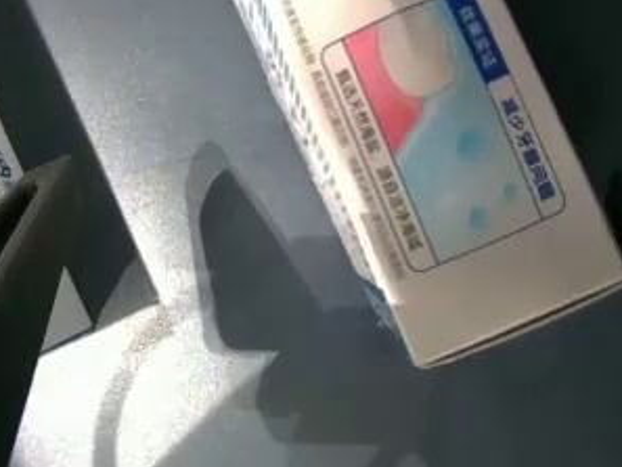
Distance of pixel [147, 359] from the lens? Answer in cm. Answer in a sentence.
I'd estimate 17.6 cm.

In this picture, how far from the camera is pixel [440, 204]? Answer in cm. Tell me briefly.
Approximately 10.8 cm.

depth of pixel [537, 141]
Answer in cm. Tell me briefly.
Estimated at 10.7 cm.

